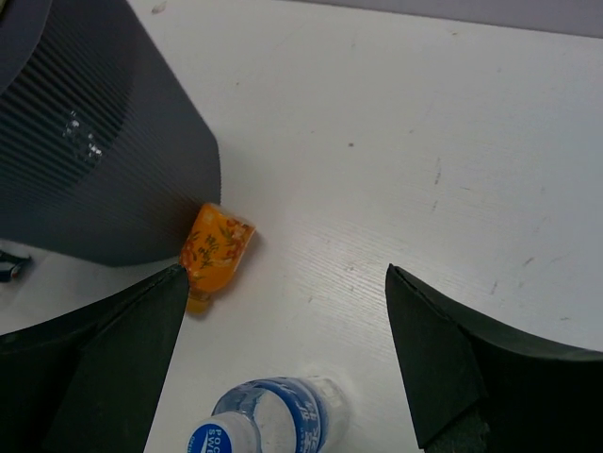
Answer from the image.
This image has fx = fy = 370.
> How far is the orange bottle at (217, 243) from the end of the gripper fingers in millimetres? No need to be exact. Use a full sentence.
Measured at the fingertips, my distance to the orange bottle at (217, 243) is 249 mm.
